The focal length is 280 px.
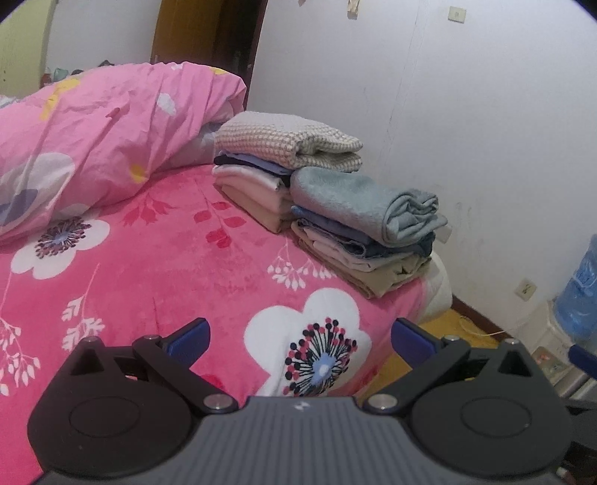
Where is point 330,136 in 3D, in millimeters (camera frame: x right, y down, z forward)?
(64, -257, 558)

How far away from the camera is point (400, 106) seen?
1.16 metres

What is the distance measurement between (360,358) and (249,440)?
413 millimetres

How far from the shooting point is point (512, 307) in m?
1.10

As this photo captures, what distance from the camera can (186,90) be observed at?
0.71 m

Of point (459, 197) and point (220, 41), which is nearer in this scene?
point (459, 197)

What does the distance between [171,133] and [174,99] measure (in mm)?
117

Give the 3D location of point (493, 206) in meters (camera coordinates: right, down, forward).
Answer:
(0.870, -0.226, 1.026)

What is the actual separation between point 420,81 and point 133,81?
117.7 centimetres

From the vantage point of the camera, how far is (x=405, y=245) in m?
0.46

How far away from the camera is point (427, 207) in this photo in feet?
1.55

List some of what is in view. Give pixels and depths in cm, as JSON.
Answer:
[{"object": "bed", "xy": [168, 269], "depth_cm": 44.4}]

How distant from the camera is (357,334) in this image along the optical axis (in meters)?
0.41

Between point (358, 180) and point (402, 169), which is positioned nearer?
point (358, 180)

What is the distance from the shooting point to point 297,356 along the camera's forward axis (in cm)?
35.3

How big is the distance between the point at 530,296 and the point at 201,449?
151.2cm

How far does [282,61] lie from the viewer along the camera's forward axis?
158.2 centimetres

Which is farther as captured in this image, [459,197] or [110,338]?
[459,197]
